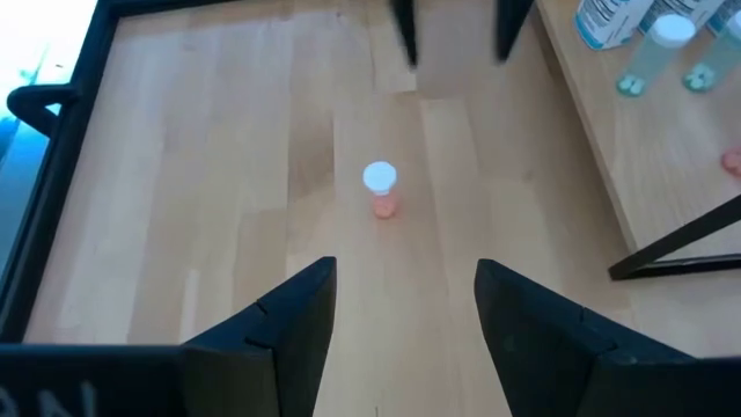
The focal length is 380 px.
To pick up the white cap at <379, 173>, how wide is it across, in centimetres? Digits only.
2.6

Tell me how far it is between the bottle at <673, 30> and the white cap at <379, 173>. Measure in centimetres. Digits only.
23.5

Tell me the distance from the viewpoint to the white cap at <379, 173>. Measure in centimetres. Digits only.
29.6

